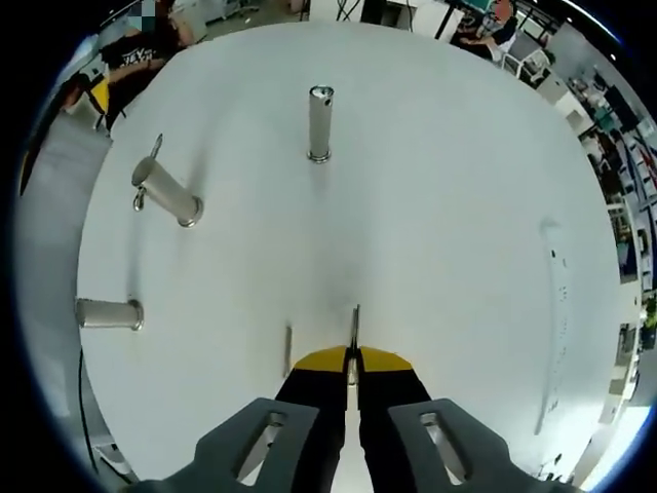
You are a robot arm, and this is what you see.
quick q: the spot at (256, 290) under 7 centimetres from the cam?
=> no
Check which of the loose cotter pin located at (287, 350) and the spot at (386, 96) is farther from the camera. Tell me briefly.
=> the spot at (386, 96)
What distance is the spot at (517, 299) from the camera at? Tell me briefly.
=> Looks like 15.1 centimetres.
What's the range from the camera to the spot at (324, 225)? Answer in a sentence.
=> The depth is 14.6 centimetres.
